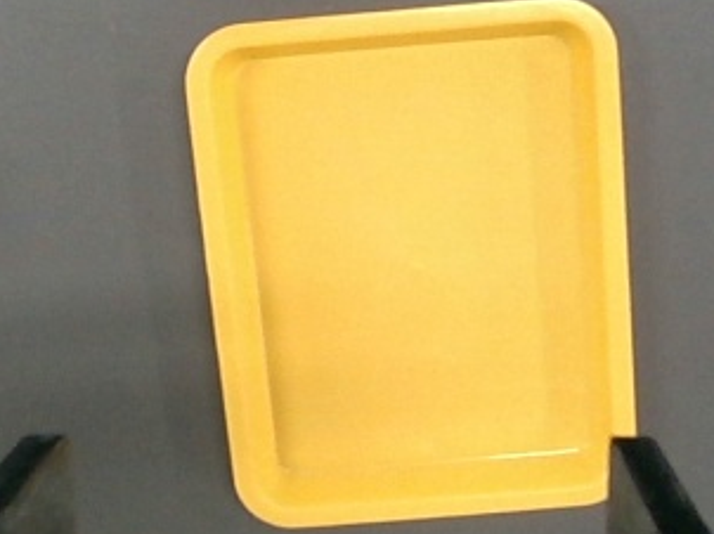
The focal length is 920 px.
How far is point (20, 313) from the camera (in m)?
0.622
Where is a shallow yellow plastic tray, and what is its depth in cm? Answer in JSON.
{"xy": [410, 258], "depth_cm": 60.8}
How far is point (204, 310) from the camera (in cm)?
61.8
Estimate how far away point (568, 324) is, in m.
0.612
